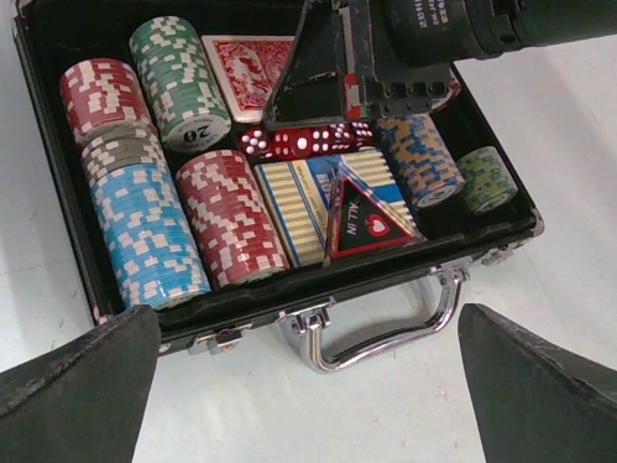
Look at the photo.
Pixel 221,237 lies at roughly 10.1 inches from the camera.
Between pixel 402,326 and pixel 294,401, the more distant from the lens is pixel 402,326.
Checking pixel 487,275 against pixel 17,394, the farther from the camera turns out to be pixel 487,275.
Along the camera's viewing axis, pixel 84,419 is 4.0 inches out.
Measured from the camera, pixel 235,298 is 9.7 inches away.
